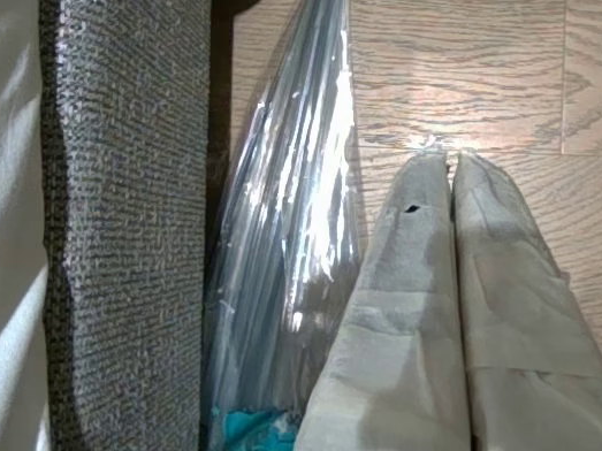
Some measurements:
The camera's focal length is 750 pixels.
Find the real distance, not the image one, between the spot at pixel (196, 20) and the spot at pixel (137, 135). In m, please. Roughly 0.129 m.
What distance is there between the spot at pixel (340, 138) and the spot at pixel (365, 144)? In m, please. Roughly 0.029 m.
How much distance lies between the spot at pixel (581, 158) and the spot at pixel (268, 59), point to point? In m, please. Roughly 0.266 m.
